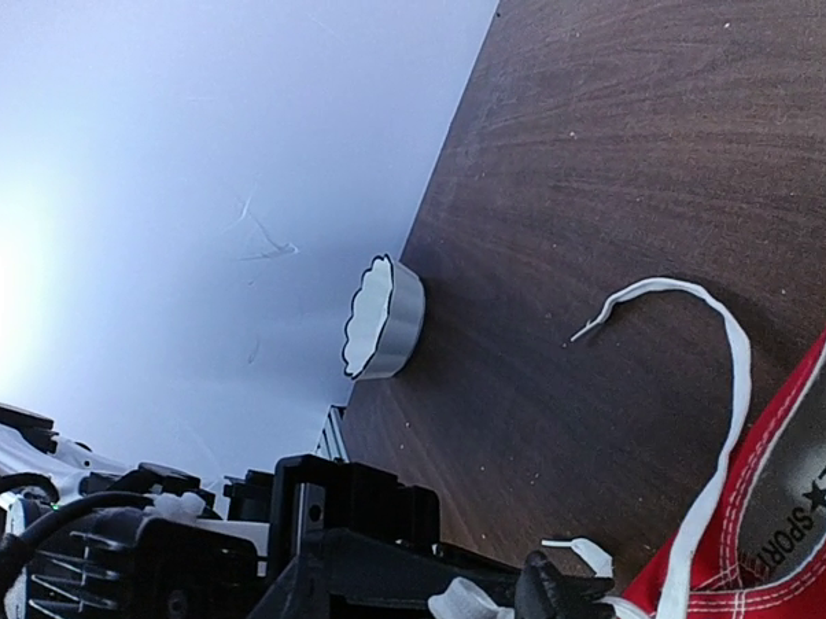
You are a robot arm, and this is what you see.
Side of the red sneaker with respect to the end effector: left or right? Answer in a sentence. Relative to my fingers, the red sneaker is on my right.
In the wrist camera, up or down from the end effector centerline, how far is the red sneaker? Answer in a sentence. The vertical component of the red sneaker's offset from the gripper axis, in the wrist image, is 2.4 cm down.
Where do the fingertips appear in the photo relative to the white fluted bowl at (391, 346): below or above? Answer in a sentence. In the photo, the fingertips are below the white fluted bowl at (391, 346).
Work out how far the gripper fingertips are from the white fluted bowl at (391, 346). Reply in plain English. Straight-line range from the fingertips to the white fluted bowl: 36.9 cm.
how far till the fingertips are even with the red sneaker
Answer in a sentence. Looking down the gripper's axis, the fingertips are behind the red sneaker by 0.6 cm.
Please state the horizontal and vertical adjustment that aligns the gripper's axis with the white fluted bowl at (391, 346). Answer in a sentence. The in-plane displacement from the gripper axis to the white fluted bowl at (391, 346) amounts to 2.2 cm left and 11.5 cm down.
